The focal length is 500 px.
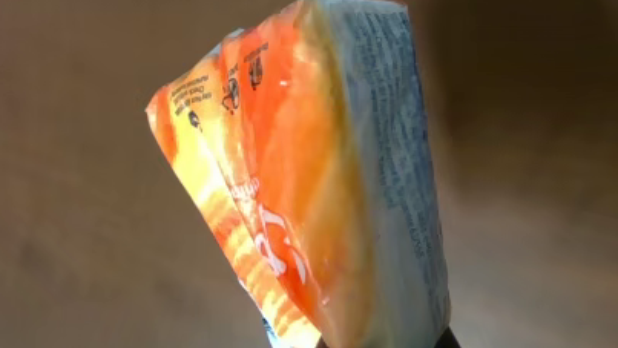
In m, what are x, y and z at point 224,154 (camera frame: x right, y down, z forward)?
(-0.013, -0.003, 0.083)

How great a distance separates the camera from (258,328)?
0.208 metres

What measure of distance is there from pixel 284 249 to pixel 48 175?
0.220 metres

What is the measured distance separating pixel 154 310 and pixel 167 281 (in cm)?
1.5

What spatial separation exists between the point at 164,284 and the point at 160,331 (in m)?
0.021

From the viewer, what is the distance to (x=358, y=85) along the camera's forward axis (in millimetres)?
69

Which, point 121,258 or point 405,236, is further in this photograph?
point 121,258

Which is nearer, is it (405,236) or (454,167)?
(405,236)

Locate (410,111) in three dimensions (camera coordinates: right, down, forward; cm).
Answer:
(1.7, -1.0, 8.1)

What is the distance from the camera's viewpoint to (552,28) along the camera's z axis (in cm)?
16.4

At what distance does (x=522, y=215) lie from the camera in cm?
16.6

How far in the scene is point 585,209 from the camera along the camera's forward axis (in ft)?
0.519

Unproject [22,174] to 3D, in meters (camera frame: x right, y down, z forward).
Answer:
(-0.139, 0.000, 0.263)

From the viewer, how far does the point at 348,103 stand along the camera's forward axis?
0.218 feet

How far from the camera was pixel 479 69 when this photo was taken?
0.572ft

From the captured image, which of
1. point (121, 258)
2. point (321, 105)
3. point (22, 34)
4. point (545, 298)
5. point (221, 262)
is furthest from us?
point (22, 34)

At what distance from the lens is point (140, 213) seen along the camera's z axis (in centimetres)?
23.4

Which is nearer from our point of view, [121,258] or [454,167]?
[454,167]

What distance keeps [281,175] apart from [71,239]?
21.1 centimetres

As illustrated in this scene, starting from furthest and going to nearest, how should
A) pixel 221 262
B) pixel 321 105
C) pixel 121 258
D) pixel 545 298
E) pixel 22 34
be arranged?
1. pixel 22 34
2. pixel 121 258
3. pixel 221 262
4. pixel 545 298
5. pixel 321 105

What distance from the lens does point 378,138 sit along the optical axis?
0.071 metres
